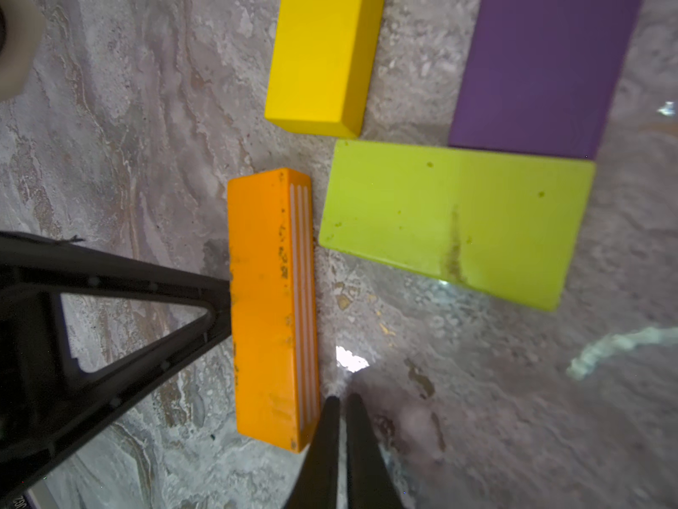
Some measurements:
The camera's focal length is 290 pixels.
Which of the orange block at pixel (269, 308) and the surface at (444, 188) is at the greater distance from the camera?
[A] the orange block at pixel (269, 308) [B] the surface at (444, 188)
A

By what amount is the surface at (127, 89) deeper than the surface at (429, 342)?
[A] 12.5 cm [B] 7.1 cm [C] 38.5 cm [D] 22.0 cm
B

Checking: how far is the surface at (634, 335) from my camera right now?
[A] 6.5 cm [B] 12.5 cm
A

